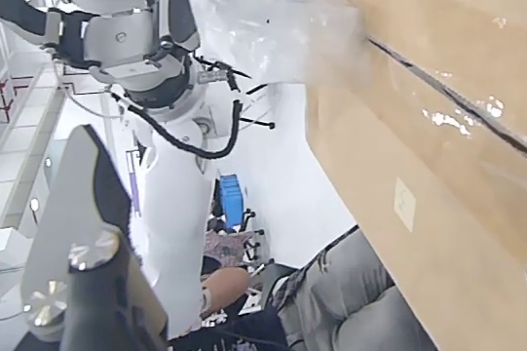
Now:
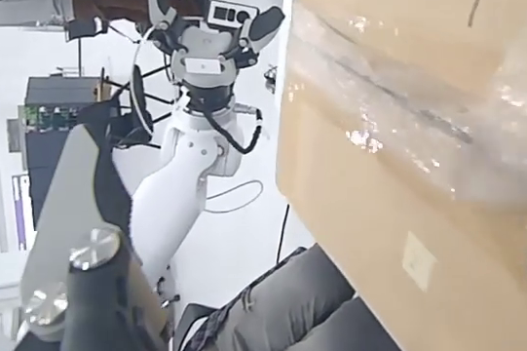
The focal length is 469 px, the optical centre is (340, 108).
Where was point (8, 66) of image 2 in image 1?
hidden
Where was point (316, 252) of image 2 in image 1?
hidden
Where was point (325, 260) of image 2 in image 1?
hidden
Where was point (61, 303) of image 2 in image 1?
on the gripper
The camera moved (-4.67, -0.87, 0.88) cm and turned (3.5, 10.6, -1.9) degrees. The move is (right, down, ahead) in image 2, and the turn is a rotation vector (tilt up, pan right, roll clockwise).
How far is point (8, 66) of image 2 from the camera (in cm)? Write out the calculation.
In image 1: hidden, so can't triangulate
Depth ≈ 523.7 cm
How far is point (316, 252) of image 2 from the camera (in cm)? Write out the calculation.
In image 1: hidden, so can't triangulate
Depth ≈ 102.0 cm
